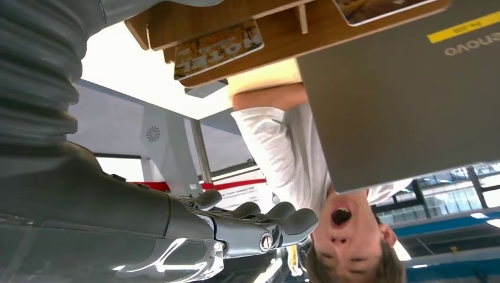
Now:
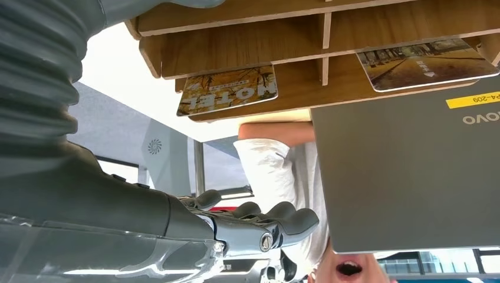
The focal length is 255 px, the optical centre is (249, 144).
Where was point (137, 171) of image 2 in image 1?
[140, 162]
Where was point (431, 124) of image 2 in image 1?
[415, 61]
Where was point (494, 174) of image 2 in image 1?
[477, 98]
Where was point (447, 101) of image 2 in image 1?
[428, 36]
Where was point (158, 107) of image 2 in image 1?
[150, 89]
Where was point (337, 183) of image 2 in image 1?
[332, 131]
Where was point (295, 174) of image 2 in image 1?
[291, 137]
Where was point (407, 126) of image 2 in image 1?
[393, 67]
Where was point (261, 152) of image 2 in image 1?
[258, 121]
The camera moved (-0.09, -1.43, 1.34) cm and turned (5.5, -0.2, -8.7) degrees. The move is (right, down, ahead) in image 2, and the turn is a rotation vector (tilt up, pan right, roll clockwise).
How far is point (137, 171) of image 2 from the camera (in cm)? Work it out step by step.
Match in image 1: (140, 162)
Lens distortion: small
With the camera's turn undone = (140, 162) rotated by (-5.5, 0.2, 8.7) degrees = (137, 170)
Parallax in y = 170 - 171 = -1 px, too small to triangulate
Depth: about 352.0 cm
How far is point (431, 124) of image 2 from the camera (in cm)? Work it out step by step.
Match in image 1: (415, 61)
Lens distortion: small
With the camera's turn undone = (415, 61) rotated by (-5.5, 0.2, 8.7) degrees = (421, 112)
Parallax in y = 112 - 124 = -12 px
Pixels from centre = 112 - 144 = -32 px
Depth = (focal length * move down - pixels from centre * move ahead) / parallax = (255 * (-1.43) - (-32) * 1.34) / (-12) = (-364.65 - (-42.88)) / (-12) = -321.77 / (-12) = 26.8 cm
